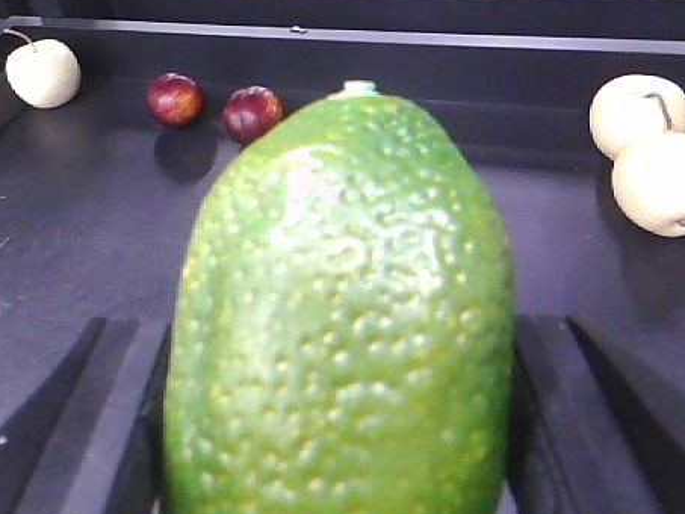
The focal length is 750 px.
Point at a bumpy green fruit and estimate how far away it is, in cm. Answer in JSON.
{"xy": [337, 392], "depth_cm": 9.7}
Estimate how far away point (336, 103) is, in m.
0.12
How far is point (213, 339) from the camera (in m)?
0.10
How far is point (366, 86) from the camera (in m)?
0.14
